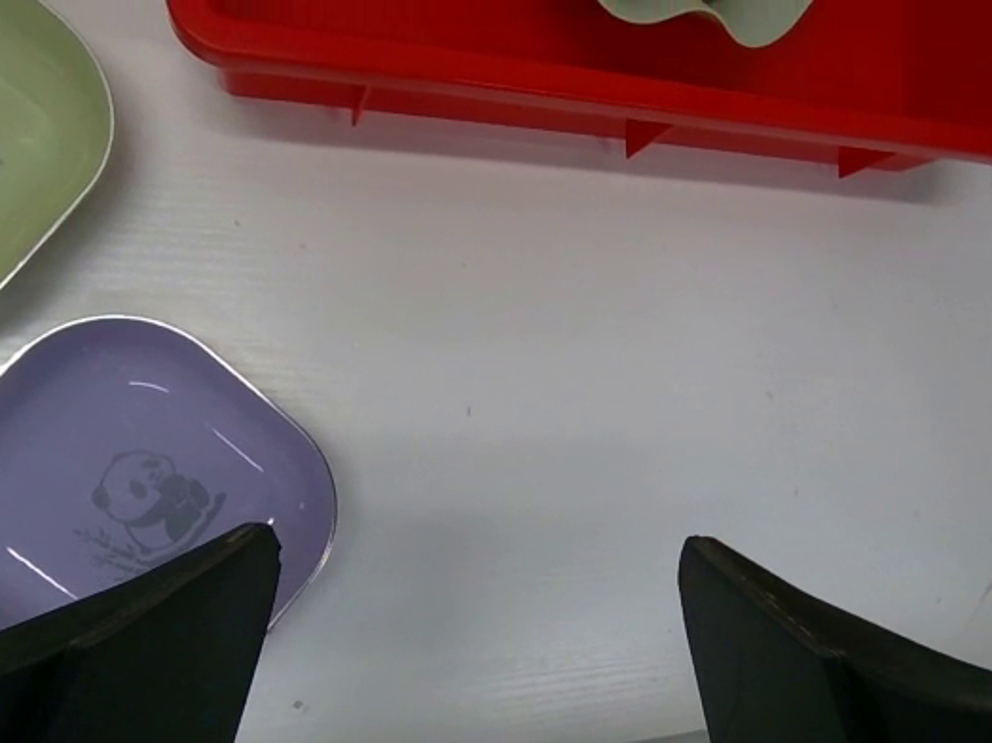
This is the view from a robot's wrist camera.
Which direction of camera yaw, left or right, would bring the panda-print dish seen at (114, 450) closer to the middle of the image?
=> left
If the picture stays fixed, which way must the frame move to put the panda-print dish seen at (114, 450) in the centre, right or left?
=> left
